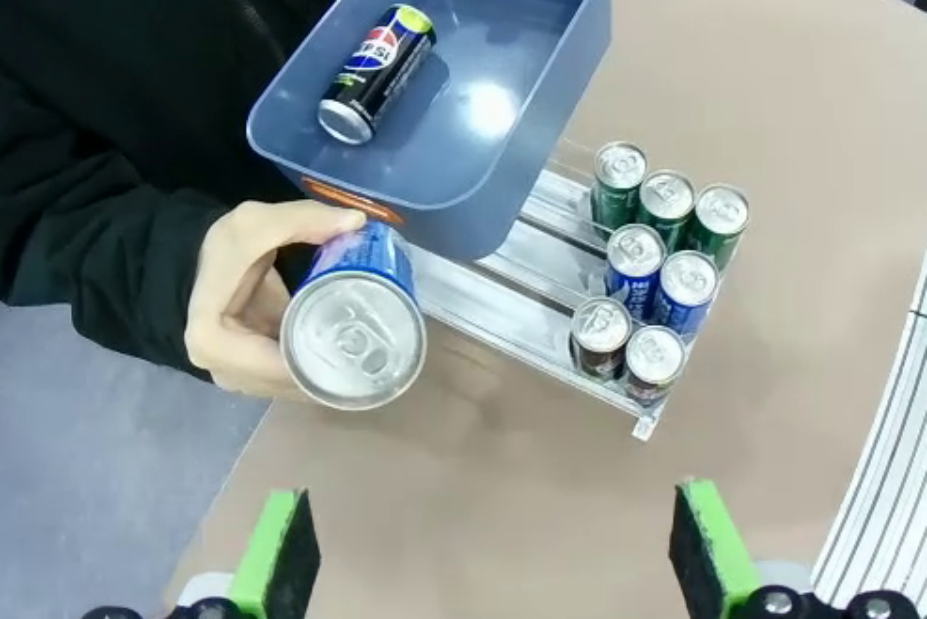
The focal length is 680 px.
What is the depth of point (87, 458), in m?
1.653
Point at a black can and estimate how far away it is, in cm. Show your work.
Location: (393, 47)
Opposite edges: (351, 56), (401, 90)
Size in pixels = √((401 - 351)² + (90 - 56)²) = 60 px
True size ≈ 4.9 cm
Depth = focal length · true size / size in pixels = 680 · 4.9 / 60 = 55.5 cm
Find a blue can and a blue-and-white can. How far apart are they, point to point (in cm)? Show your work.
Blue can: pixel (636, 245), depth ≈ 59.0 cm
Blue-and-white can: pixel (687, 292), depth ≈ 56.7 cm
Gap in the image plane ≈ 5.8 cm
Depth gap = 59.0 - 56.7 = 2.3 cm
Total distance = √(gap in the image plane² + depth gap²) = √(5.8² + 2.3²) = 6.2 cm
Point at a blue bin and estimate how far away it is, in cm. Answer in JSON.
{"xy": [452, 160], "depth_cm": 52.7}
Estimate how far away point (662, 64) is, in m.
0.828
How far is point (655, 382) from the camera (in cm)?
56.2
